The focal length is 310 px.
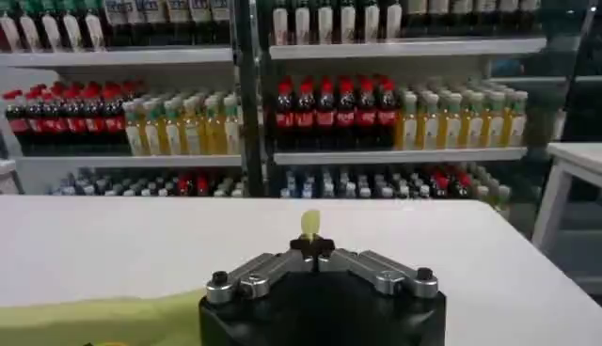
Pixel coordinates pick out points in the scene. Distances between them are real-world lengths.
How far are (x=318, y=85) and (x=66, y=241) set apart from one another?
0.985m

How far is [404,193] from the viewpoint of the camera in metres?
1.143

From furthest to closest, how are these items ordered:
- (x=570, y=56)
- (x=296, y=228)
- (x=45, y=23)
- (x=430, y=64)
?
1. (x=430, y=64)
2. (x=45, y=23)
3. (x=570, y=56)
4. (x=296, y=228)

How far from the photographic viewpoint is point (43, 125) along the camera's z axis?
1120 millimetres

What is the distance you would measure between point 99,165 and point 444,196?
1.279m

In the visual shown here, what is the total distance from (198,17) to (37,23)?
1.819 ft

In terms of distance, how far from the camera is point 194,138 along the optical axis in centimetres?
112.4

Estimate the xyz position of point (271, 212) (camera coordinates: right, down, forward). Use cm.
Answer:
(-6.1, 6.0, 57.1)

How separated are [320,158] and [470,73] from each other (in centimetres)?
80.3

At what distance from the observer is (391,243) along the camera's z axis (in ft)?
1.534

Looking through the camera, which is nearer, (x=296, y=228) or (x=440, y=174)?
(x=296, y=228)

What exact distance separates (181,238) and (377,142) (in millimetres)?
814

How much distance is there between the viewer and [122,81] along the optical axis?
4.399 ft

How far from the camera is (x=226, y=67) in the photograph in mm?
1303

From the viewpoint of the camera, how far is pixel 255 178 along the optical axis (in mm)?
1060

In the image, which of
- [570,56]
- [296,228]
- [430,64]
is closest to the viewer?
[296,228]

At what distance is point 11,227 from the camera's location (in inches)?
20.93

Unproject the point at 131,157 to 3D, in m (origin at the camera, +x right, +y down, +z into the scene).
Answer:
(-0.632, -0.078, 1.127)

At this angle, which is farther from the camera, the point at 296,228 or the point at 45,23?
the point at 45,23

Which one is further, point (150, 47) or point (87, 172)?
point (87, 172)

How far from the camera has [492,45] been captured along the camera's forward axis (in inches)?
39.23

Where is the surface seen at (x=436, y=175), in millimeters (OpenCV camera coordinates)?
(510, -14, 1200)

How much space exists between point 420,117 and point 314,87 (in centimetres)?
39.3
